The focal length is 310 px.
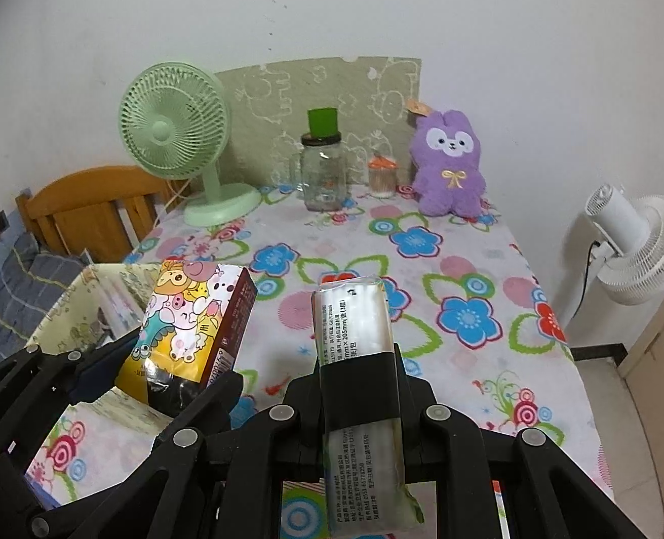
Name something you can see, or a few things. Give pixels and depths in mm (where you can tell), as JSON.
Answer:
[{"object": "purple plush bunny", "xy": [449, 166], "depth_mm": 502}, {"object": "white fan", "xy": [634, 242]}, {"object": "green lid", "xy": [323, 122], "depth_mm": 483}, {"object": "wooden chair", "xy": [92, 211], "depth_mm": 773}, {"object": "green desk fan", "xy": [178, 130], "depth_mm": 418}, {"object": "small toothpick jar", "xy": [382, 176], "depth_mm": 577}]

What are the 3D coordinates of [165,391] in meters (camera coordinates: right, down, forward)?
(-0.069, 0.049, 0.108)

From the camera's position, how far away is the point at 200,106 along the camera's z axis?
0.41 metres

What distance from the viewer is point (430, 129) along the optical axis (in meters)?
0.52

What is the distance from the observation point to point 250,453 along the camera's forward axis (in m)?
0.06

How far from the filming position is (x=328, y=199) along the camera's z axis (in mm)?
553

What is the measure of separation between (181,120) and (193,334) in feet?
1.40

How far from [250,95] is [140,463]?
2.186ft

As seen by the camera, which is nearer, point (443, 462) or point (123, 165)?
point (443, 462)

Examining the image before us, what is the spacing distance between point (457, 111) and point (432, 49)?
0.464 feet

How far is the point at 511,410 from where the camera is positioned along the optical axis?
238 mm

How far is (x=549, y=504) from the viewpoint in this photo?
0.123 feet

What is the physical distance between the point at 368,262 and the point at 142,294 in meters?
0.30

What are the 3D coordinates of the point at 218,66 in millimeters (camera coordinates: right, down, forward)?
(-256, -440, 543)

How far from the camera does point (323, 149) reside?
505 mm

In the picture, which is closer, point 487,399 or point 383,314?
point 383,314

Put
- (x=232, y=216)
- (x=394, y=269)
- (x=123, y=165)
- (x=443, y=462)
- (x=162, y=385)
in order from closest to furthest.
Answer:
(x=443, y=462), (x=162, y=385), (x=394, y=269), (x=232, y=216), (x=123, y=165)

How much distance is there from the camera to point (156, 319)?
122 mm
